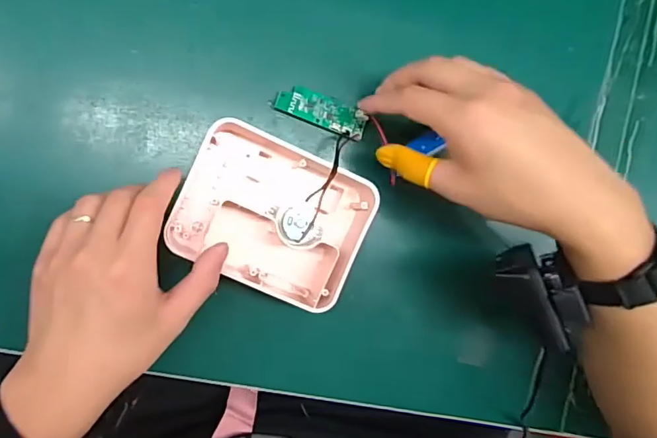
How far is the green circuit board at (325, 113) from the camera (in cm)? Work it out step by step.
Endpoints: (276, 94), (364, 128)
Physical size ~ 7.1 cm
Apparent size = sqrt((364 - 276)**2 + (128 - 94)**2) = 94 px
Focal length ~ 500 px
Depth = focal length * physical size / apparent size = 500 * 7.1 / 94 = 37.8 cm
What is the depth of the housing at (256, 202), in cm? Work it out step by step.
Endpoints: (185, 177), (357, 254)
Physical size ~ 13.6 cm
Apparent size = sqrt((357 - 185)**2 + (254 - 177)**2) = 188 px
Depth = focal length * physical size / apparent size = 500 * 13.6 / 188 = 36.2 cm
